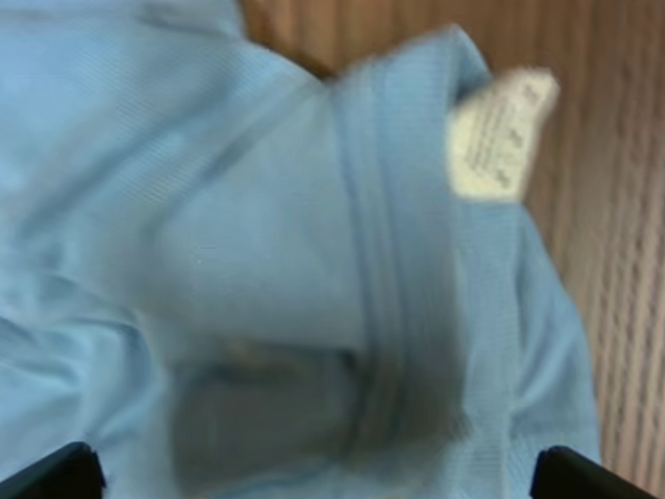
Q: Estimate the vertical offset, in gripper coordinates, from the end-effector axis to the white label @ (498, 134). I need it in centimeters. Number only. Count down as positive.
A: -5.4
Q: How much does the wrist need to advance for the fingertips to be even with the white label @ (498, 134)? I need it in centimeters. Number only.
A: 4.5
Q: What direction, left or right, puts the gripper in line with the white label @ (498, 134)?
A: right
